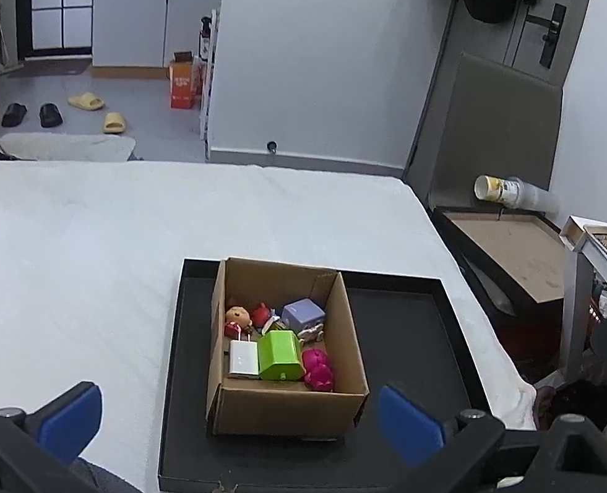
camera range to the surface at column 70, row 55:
276.3 centimetres
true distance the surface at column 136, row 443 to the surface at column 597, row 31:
130.8 centimetres
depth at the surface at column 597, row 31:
92.3 centimetres
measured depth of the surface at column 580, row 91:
100.8 centimetres
